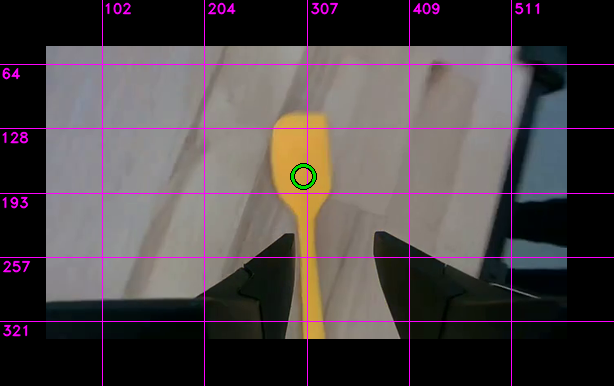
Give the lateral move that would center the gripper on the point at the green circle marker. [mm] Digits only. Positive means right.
-14
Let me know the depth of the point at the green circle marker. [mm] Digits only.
167
